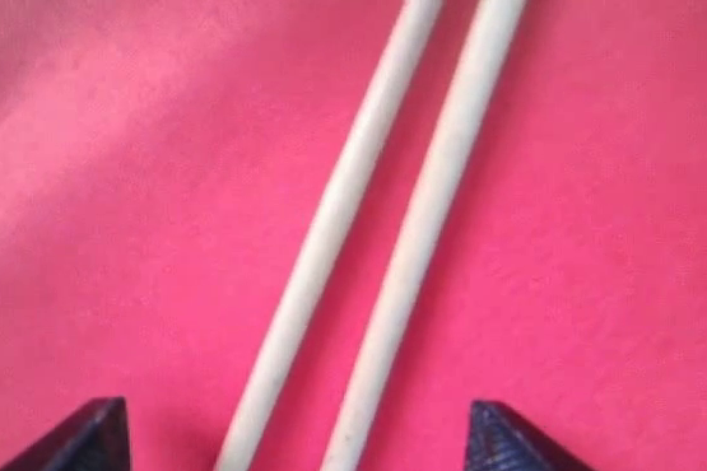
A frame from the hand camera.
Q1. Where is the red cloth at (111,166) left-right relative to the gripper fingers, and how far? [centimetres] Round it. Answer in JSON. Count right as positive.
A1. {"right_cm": -4}

